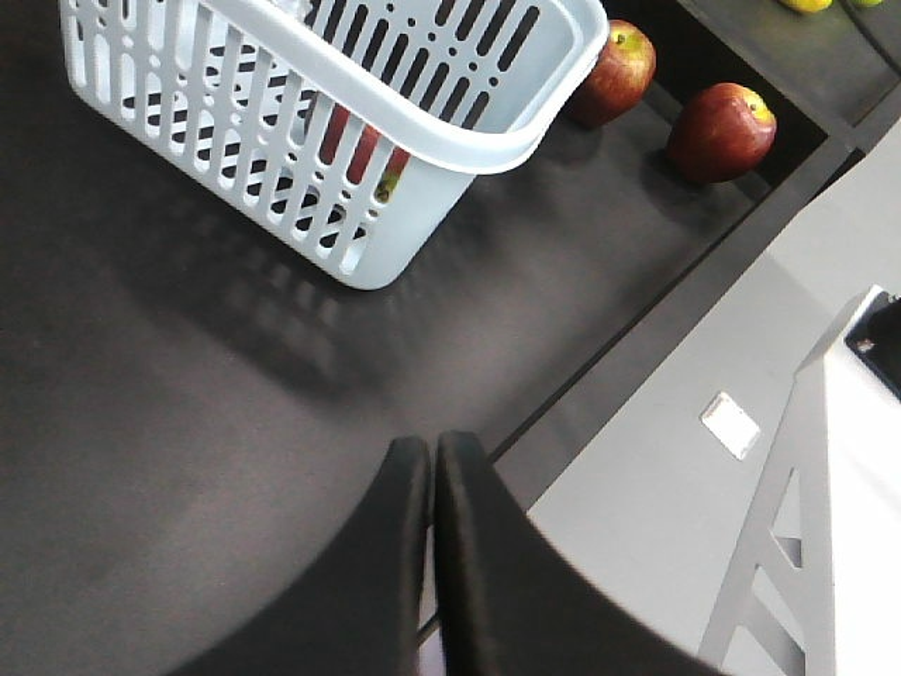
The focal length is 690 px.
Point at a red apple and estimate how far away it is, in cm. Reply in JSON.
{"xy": [724, 133], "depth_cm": 56.3}
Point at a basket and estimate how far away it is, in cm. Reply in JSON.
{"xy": [283, 109], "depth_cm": 32.0}
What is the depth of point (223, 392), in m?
0.34
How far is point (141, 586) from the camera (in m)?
0.28
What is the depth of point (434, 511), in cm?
10.3
